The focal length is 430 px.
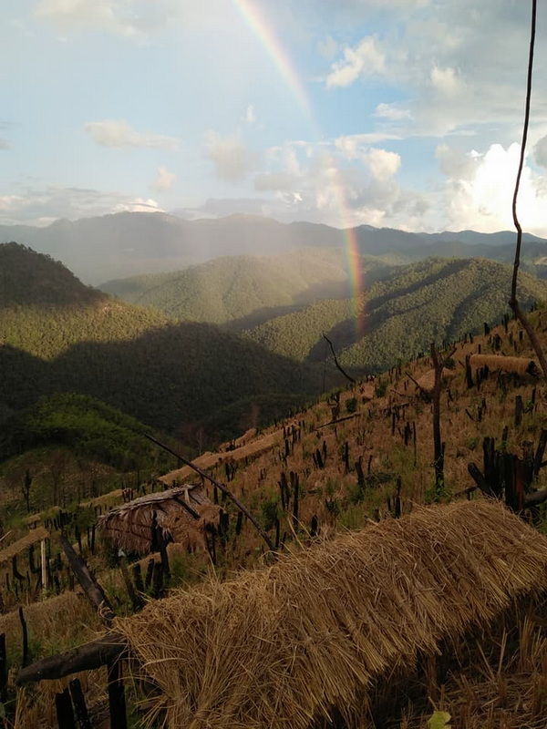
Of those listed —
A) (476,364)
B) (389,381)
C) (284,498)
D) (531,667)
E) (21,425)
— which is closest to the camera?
(531,667)

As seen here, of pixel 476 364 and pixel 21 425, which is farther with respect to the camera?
pixel 21 425

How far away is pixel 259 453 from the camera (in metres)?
16.8

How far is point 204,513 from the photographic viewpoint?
9.05 m

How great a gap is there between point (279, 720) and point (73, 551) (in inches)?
95.7

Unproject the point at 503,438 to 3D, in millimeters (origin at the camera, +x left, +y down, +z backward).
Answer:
(-4176, 1348, -7844)

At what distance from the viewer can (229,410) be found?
7006 centimetres

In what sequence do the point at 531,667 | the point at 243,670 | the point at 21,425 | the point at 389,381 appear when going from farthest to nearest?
the point at 21,425, the point at 389,381, the point at 531,667, the point at 243,670

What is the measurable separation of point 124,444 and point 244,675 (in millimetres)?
43365

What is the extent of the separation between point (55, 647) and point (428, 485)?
602cm

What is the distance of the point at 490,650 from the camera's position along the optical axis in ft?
10.2

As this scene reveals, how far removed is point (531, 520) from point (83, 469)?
3450 cm

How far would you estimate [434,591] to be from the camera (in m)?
3.05

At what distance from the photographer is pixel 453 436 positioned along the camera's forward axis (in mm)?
9789

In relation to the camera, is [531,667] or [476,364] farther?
[476,364]

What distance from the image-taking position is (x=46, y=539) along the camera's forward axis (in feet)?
35.1

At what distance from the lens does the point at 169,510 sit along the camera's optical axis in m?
8.94

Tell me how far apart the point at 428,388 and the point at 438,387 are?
8.16m

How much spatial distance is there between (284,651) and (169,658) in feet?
2.13

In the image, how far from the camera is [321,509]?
7.85m

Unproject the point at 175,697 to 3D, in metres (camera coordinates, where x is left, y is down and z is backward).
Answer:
(0.50, 1.71, -2.22)

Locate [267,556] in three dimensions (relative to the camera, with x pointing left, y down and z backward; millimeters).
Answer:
(75, 2438, -5492)

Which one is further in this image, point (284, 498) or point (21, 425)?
point (21, 425)
